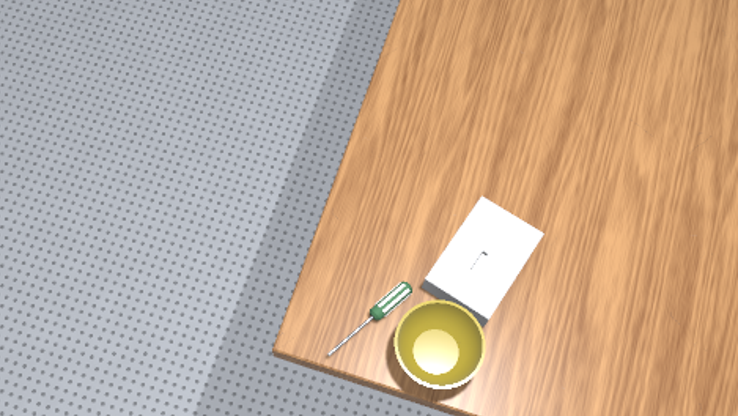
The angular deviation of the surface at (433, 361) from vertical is 90°.
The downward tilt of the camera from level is 65°.
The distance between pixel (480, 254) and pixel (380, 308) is 11.8 cm.
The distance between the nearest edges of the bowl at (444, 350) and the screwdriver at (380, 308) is 2.3 cm.
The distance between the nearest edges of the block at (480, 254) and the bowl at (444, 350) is 0.7 cm.
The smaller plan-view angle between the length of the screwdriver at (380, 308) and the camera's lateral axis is 43°.
